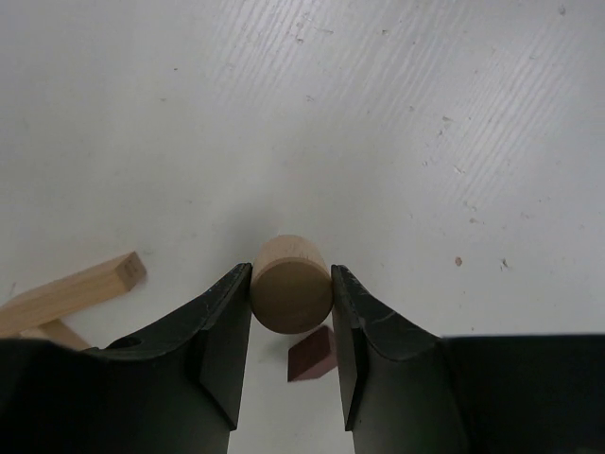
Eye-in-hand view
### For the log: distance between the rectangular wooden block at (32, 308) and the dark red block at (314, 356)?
15 cm

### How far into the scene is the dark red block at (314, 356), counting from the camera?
20 cm

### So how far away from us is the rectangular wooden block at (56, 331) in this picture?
21 cm

